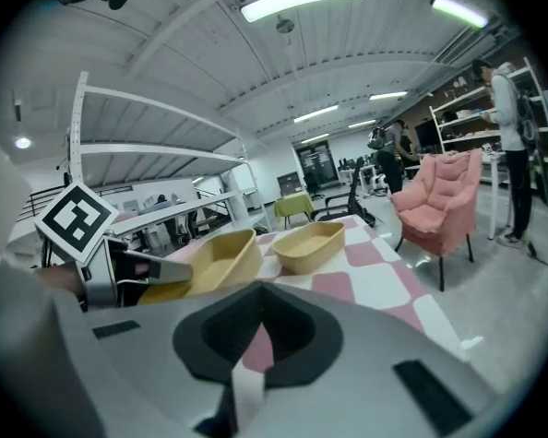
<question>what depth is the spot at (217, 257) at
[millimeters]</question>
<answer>The camera is 237 mm from the spot at (217, 257).</answer>
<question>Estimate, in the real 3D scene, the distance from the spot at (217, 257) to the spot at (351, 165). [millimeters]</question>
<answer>About 5713 mm, straight-line.</answer>
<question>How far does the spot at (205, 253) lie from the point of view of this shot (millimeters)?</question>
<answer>Depth: 222 mm.</answer>
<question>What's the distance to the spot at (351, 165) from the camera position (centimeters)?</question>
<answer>The spot at (351, 165) sits about 466 cm away.</answer>
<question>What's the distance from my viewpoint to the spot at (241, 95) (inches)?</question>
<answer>Roughly 84 in.</answer>
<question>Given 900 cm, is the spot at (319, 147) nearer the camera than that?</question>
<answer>yes</answer>
